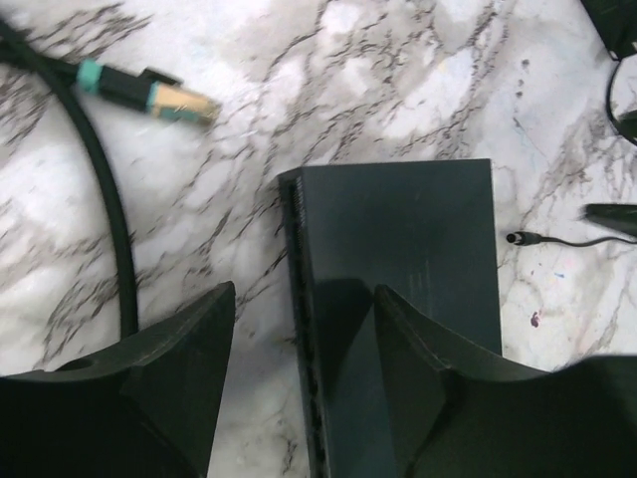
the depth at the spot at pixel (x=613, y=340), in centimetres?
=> 28.5 centimetres
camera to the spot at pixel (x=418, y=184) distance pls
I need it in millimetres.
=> 164 millimetres
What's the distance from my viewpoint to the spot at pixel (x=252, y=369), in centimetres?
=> 16.0 centimetres
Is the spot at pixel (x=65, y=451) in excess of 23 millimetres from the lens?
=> Yep
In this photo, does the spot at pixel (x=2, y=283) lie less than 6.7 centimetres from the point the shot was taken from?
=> Nope
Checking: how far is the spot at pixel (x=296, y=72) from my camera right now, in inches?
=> 6.5 inches
